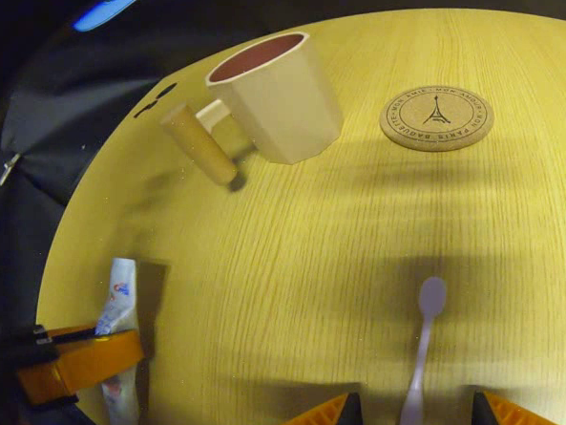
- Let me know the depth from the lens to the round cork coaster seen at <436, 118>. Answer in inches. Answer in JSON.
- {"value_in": 8.3}
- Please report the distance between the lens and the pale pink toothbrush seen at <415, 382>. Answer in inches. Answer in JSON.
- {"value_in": 4.8}
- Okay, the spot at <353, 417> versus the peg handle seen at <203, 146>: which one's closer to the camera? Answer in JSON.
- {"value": "spot at <353, 417>"}
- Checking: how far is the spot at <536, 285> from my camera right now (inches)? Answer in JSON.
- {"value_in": 4.6}
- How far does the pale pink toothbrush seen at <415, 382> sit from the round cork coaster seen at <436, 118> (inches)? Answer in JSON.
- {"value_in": 8.3}
